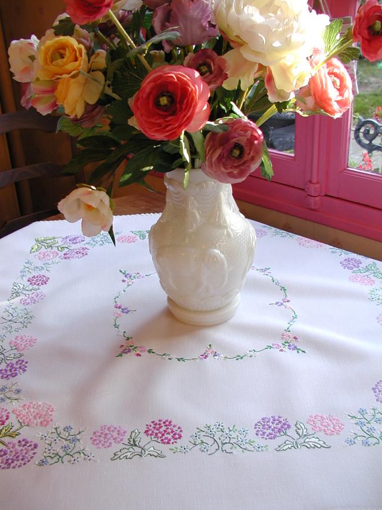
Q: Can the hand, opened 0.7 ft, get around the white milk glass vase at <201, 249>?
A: Yes
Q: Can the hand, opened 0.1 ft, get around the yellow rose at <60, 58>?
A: No
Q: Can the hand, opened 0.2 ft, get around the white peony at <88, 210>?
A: No
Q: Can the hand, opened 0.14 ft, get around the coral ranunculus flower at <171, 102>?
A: No
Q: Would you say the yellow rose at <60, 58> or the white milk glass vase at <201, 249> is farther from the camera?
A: The white milk glass vase
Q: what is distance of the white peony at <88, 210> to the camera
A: 3.9 ft
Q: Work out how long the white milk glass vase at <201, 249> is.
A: 0.8 ft
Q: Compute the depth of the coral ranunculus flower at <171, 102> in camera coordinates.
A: 3.6 ft
